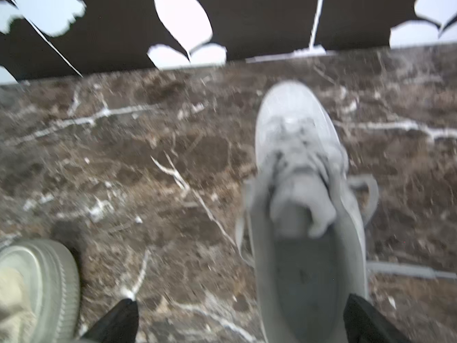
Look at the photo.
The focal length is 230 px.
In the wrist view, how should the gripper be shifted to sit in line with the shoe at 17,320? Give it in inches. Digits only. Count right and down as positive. -8.3, 4.9
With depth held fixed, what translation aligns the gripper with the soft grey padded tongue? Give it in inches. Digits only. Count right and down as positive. 1.5, -0.5
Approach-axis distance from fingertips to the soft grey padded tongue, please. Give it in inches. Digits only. 2.5
